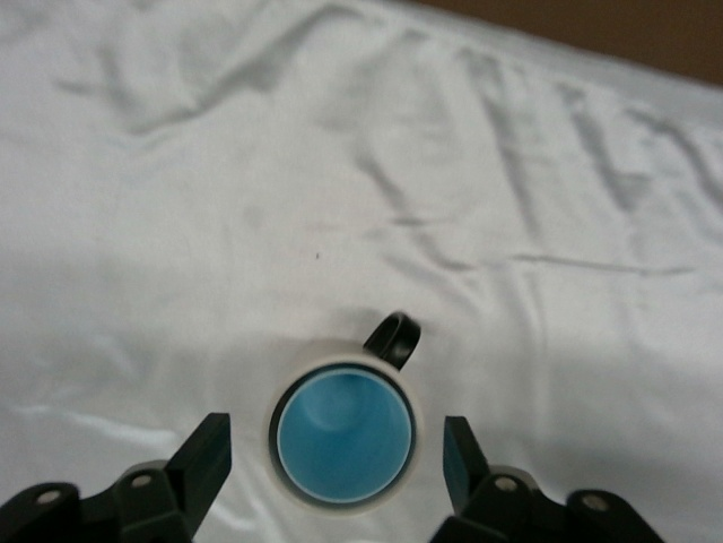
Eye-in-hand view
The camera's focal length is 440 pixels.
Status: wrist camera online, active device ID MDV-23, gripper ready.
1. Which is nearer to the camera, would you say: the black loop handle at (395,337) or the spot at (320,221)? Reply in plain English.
In the comparison between the black loop handle at (395,337) and the spot at (320,221), the closer to the camera is the black loop handle at (395,337).
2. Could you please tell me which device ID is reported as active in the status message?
The active device ID is MDV-23.
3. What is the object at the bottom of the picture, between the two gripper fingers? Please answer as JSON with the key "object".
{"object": "mug"}
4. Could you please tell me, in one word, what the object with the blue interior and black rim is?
Mug
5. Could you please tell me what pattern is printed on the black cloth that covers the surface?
The cloth is plain and whitish-grey.
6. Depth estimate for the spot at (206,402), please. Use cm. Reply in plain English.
Looking through the camera, the spot at (206,402) is about 32.3cm away.
